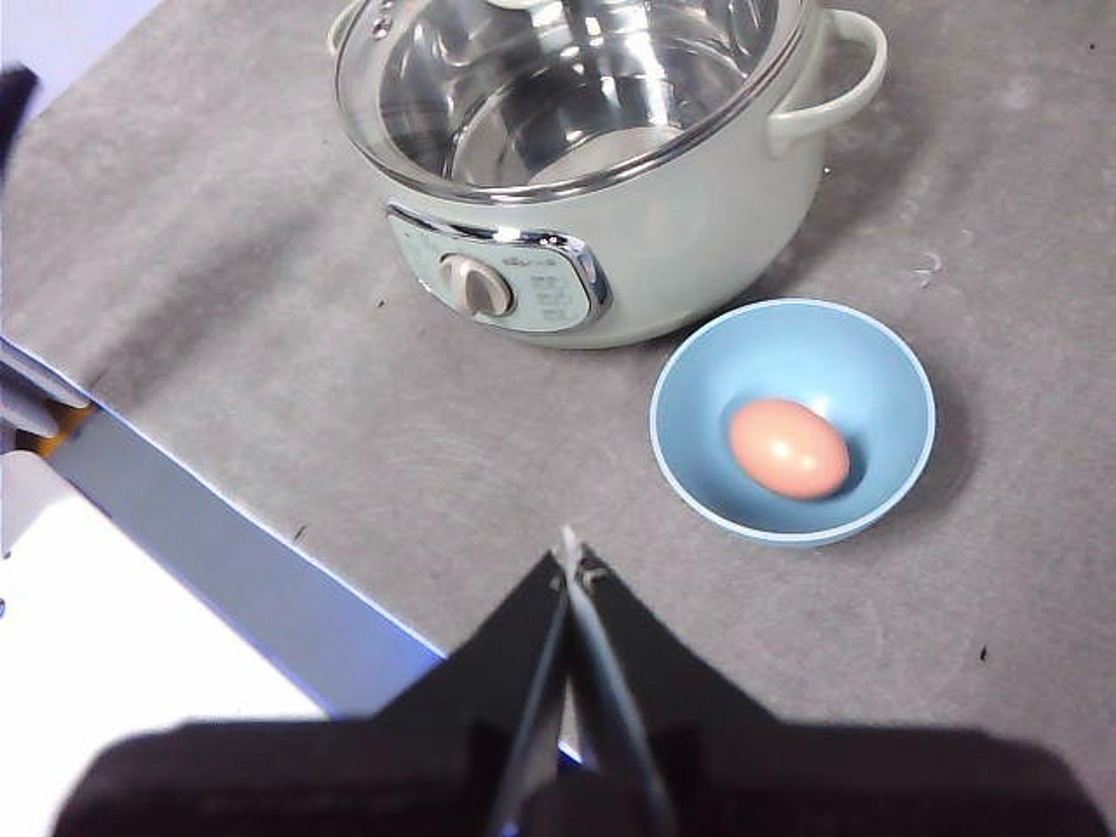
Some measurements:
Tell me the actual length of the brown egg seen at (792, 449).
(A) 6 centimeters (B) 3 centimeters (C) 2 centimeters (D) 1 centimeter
A
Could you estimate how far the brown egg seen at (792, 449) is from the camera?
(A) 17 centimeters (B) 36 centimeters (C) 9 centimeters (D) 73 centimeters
B
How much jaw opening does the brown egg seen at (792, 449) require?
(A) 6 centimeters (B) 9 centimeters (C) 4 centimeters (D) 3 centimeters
C
